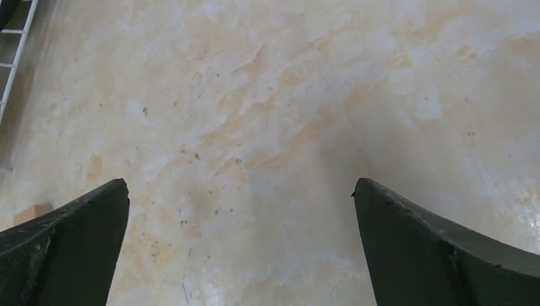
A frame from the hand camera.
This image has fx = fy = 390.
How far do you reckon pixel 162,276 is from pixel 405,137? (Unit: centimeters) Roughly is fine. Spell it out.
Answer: Sixteen centimetres
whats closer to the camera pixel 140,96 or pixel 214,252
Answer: Pixel 214,252
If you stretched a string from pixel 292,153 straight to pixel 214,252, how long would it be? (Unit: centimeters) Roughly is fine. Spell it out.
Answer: Seven centimetres
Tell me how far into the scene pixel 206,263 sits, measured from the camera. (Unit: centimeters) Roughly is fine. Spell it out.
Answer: Twenty-three centimetres
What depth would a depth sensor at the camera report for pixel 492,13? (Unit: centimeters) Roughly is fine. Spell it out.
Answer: Eighteen centimetres
